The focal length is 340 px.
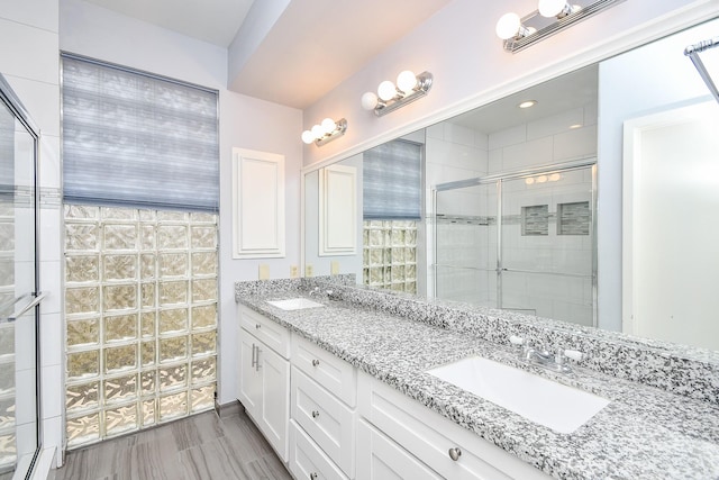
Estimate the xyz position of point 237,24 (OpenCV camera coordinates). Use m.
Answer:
(-0.75, -1.33, 2.09)

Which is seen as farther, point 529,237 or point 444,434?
point 529,237

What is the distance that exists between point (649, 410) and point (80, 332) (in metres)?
2.56

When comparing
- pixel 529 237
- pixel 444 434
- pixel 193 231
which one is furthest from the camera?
pixel 193 231

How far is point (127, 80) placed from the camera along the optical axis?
206 centimetres

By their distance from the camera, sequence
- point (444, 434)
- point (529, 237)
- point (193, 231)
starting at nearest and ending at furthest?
point (444, 434)
point (529, 237)
point (193, 231)

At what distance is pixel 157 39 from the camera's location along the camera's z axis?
2.13 metres

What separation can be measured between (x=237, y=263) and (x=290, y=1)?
163cm

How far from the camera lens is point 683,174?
0.94 meters

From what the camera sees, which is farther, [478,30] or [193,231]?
[193,231]

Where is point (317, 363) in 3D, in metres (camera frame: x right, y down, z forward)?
(-0.18, 0.53, 1.44)

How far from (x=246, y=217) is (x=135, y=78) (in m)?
1.07

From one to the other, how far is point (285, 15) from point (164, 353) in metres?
2.11

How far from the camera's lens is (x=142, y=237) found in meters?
2.11

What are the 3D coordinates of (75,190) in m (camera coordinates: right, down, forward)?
(-1.59, -0.28, 1.90)

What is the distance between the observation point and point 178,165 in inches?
87.1

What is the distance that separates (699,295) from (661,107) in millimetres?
535

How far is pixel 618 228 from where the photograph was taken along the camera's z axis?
1065 mm

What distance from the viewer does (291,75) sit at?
85.5 inches

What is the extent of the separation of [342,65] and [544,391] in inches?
76.6

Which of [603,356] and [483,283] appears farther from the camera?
[483,283]

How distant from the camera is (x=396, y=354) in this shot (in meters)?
1.22

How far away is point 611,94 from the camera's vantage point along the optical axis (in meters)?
1.07
